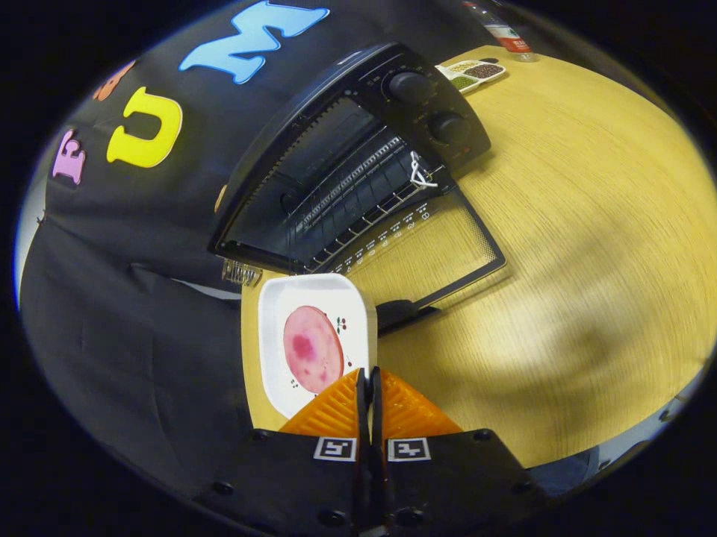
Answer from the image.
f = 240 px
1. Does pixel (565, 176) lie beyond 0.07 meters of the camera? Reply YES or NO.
YES
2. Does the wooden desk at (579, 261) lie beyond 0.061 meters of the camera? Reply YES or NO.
YES
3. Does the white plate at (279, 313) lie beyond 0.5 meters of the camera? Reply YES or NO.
NO
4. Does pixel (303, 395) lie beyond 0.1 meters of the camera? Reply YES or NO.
YES
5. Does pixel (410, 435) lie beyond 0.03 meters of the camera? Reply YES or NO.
YES
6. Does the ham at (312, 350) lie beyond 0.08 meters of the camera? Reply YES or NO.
YES
